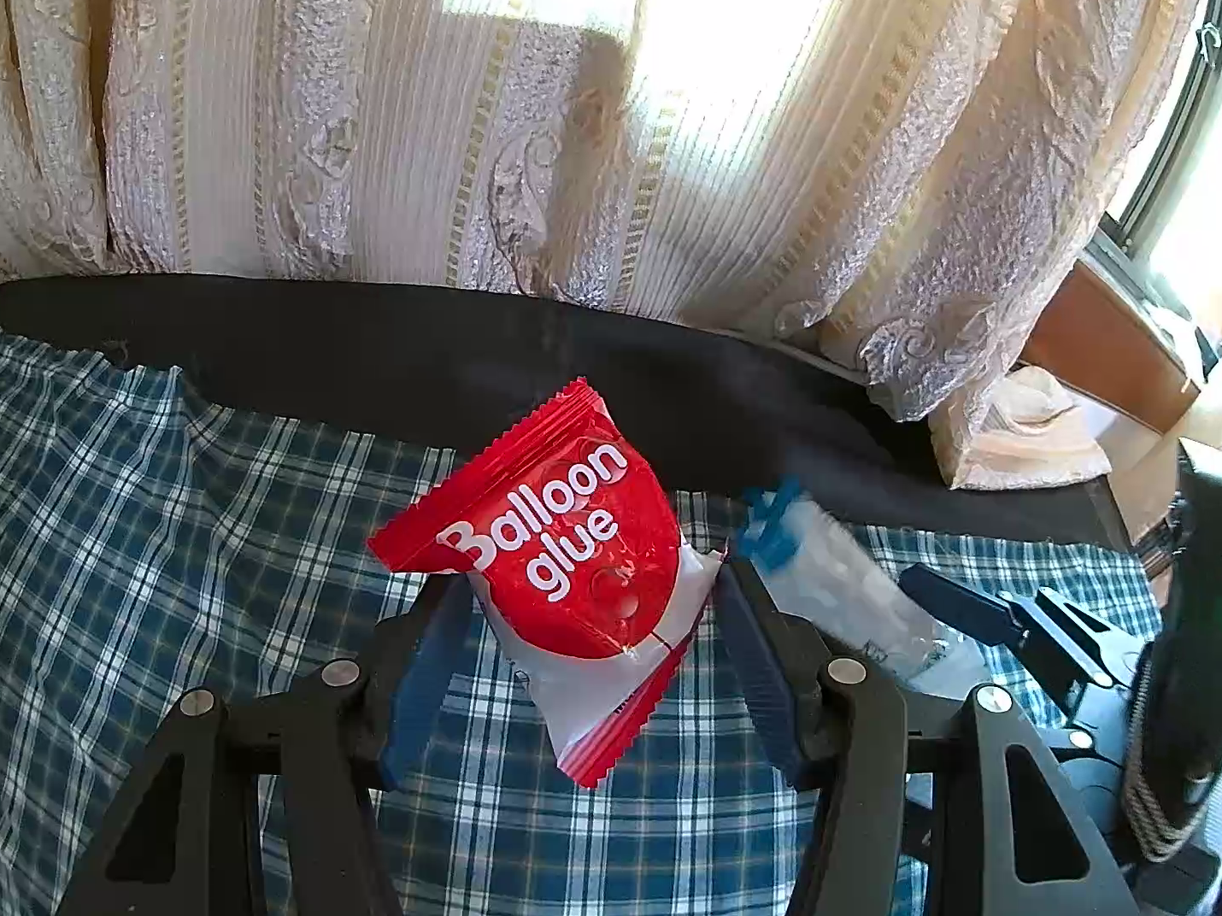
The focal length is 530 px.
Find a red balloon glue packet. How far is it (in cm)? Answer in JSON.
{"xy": [591, 584], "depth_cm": 10.8}
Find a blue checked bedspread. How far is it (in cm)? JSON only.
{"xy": [188, 531], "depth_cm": 16.4}
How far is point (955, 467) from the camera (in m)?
0.266
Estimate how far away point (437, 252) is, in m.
0.269
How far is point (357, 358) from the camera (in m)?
0.243
